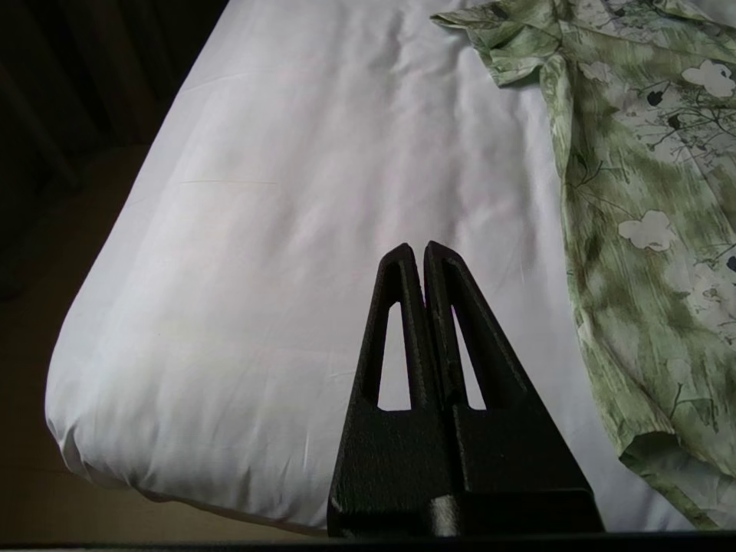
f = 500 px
depth reading for the spot at (20,340): 104 centimeters
the spot at (257,405) observed depth: 30 centimeters
the spot at (696,80) distance from viewpoint: 52 centimeters
the spot at (422,512)/the spot at (604,396) closer to camera: The spot at (422,512)
the spot at (20,340) / the spot at (422,512) distance: 122 centimeters
distance the spot at (696,80) to the spot at (211,385): 56 centimeters
the spot at (520,90) distance to camera: 52 centimeters
distance camera to the spot at (211,385): 30 centimeters
